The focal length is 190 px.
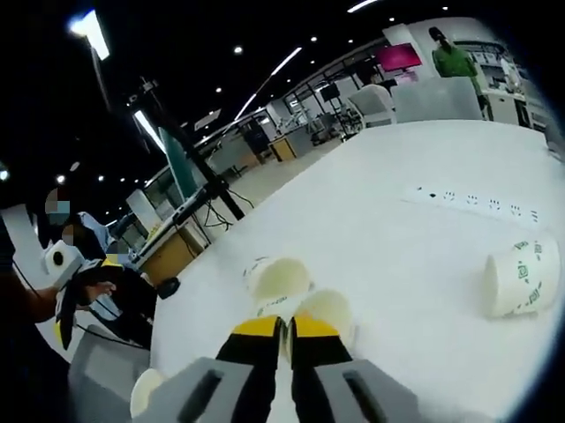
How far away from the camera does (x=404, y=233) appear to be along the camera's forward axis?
0.214 m

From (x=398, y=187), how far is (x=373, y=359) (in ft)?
0.991

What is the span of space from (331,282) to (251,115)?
6736 mm

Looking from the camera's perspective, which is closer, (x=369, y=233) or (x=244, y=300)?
(x=369, y=233)

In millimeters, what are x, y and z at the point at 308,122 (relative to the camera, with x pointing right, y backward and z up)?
(768, -5007, 3198)

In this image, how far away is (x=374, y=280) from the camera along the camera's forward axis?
190mm

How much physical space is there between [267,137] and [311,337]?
22.254 feet

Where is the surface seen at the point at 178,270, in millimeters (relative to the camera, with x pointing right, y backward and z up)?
(-1105, -1711, -461)

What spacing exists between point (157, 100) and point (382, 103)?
6.049 ft

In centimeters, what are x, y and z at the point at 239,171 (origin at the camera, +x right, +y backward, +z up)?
(-151.4, -613.4, 194.8)

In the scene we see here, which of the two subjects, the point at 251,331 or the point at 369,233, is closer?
the point at 251,331

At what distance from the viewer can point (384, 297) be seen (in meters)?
0.166

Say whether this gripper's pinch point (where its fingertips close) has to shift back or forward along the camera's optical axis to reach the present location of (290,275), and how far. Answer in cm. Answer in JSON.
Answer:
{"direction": "forward", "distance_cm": 7.8}

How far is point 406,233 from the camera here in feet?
0.696

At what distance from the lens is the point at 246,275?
0.745 feet

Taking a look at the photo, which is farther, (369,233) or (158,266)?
(158,266)

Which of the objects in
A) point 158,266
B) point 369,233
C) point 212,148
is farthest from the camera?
point 212,148

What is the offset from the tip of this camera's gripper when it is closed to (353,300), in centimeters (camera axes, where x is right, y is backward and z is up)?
(6.7, -5.8, -2.6)

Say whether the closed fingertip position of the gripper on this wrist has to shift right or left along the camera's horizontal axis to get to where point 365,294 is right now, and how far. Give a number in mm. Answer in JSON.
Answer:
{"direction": "right", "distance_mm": 80}

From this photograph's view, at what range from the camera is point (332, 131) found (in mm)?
5042

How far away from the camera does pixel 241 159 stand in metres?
6.023

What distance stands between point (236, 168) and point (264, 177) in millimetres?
1738

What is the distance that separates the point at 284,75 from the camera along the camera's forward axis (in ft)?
14.257

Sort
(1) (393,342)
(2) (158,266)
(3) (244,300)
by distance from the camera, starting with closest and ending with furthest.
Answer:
(1) (393,342) < (3) (244,300) < (2) (158,266)

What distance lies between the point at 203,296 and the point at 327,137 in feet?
18.804

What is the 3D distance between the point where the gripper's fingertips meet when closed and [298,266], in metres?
0.084

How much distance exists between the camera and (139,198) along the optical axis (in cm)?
540.6
